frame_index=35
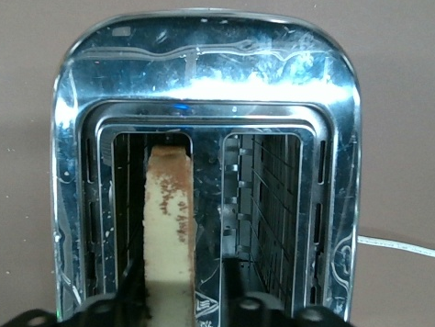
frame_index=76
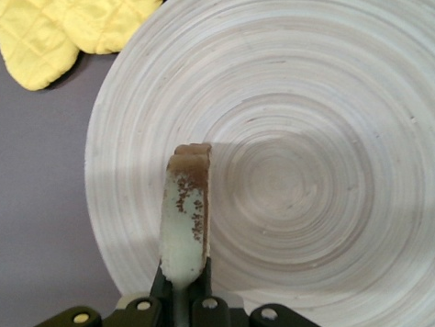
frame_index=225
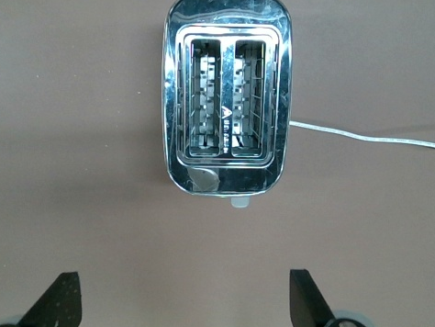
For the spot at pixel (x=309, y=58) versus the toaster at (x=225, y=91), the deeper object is the spot at pixel (x=309, y=58).
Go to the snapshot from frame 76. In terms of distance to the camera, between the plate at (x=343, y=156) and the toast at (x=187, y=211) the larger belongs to the plate.
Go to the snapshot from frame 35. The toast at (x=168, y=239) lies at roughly 137 millimeters from the camera.
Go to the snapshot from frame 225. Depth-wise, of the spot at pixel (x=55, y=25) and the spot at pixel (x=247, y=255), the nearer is the spot at pixel (x=55, y=25).
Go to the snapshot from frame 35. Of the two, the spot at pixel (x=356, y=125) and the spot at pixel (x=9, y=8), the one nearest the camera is the spot at pixel (x=356, y=125).
